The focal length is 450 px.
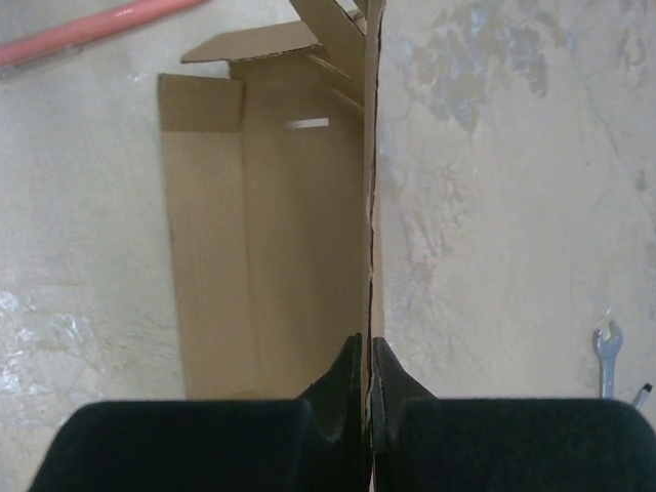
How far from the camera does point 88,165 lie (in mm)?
276

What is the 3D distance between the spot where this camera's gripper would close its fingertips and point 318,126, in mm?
177

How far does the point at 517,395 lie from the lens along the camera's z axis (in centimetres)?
38.0

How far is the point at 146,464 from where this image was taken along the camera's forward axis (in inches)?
1.29

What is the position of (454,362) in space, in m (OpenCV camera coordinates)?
(0.105, 0.096, 0.359)

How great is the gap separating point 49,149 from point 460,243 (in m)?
0.286

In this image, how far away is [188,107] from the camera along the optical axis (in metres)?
0.289

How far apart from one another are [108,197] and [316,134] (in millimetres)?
131

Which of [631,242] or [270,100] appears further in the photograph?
[631,242]

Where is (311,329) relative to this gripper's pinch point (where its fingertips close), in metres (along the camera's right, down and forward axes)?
(-0.023, 0.019, 0.157)

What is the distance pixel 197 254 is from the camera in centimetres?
29.4

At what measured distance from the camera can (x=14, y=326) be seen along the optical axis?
0.880 feet

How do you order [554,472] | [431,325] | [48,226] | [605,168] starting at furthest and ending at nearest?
1. [605,168]
2. [431,325]
3. [48,226]
4. [554,472]

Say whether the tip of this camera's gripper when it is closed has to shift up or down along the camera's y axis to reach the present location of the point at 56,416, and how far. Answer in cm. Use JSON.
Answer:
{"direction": "down", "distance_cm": 6.3}

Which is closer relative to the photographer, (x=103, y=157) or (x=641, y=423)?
(x=641, y=423)

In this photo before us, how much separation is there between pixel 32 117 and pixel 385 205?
225 millimetres

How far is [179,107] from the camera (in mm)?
288

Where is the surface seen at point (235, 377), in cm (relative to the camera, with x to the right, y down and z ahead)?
(-6.1, 8.8, 30.3)

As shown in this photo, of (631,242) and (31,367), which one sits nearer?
(31,367)

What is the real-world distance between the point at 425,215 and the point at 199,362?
0.195 m

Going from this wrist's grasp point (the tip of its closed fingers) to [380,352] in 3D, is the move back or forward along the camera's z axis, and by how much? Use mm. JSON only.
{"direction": "back", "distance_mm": 27}

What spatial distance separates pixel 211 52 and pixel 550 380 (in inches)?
15.23

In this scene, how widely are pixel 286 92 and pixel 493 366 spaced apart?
27.6 centimetres

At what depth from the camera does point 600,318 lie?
408 mm

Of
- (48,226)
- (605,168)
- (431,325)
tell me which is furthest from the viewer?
(605,168)

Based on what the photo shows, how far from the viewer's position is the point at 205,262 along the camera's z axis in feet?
0.969

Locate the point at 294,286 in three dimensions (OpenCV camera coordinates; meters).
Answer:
(-0.021, 0.027, 0.301)
